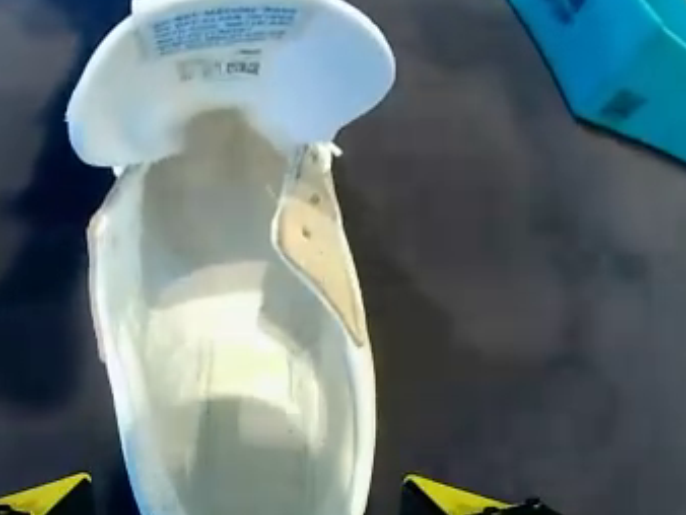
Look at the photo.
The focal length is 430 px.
[request] How far is the spot at <465, 382> away from the spot at <524, 67>?
1: 0.44 metres 2: 0.30 metres
[reply] 2
[request] Which is nearer to us in this shot, the spot at <61, 100> or the spot at <155, 17>?
1: the spot at <155, 17> 2: the spot at <61, 100>
[reply] 1
[request] Quick sanity check: the spot at <392, 21> more than 0.8 metres out from the camera?
1: Yes 2: No
[reply] 2
[request] How far is the spot at <524, 67> beyond the spot at <471, 175> as seen from the camera?
1: 0.07 metres 2: 0.02 metres 3: 0.03 metres 4: 0.05 metres
[reply] 1
[request] What's the range from the camera to the spot at <465, 382>?
1: 0.07 metres 2: 0.16 metres 3: 0.23 metres 4: 0.11 metres
[reply] 3
